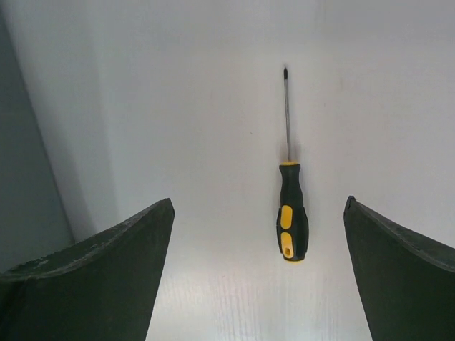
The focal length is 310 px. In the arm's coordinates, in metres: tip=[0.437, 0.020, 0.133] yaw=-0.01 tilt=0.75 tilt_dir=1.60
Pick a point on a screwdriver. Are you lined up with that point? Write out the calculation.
Screwdriver: pixel (292, 221)
Spot straight below the gripper: (263, 172)
Gap right in the image ≈ 0.024 m
Gap up in the image ≈ -0.037 m
Image right, in the arm's axes = (cos(yaw), sin(yaw)) = (cos(-0.01), sin(-0.01)) = (1.000, -0.010)
Image up, in the arm's axes = (-sin(yaw), cos(yaw)) = (0.010, 1.000)
Move = gap right × image right + gap up × image up = 0.024 × (1.000, -0.010) + (-0.037) × (0.010, 1.000) = (0.024, -0.037) m
Target = tip + move = (0.437, 0.020) + (0.024, -0.037) = (0.461, -0.017) m
Length of the move = √(0.024² + (-0.037)²) = 0.044 m
Lined up (within 0.02 m)? 0.044 ≥ 0.02, so no
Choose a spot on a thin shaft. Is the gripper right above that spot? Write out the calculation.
Thin shaft: pixel (286, 124)
Spot straight below the gripper: (263, 172)
Gap right in the image ≈ 0.020 m
Gap up in the image ≈ 0.040 m
Image right, in the arm's axes = (cos(yaw), sin(yaw)) = (cos(-0.01), sin(-0.01)) = (1.000, -0.010)
Image up, in the arm's axes = (-sin(yaw), cos(yaw)) = (0.010, 1.000)
Move = gap right × image right + gap up × image up = 0.020 × (1.000, -0.010) + 0.040 × (0.010, 1.000) = (0.020, 0.040) m
Target = tip + move = (0.437, 0.020) + (0.020, 0.040) = (0.457, 0.060) m
Length of the move = √(0.020² + 0.040²) = 0.045 m
Lined up (within 0.02 m)? 0.045 ≥ 0.02, so no
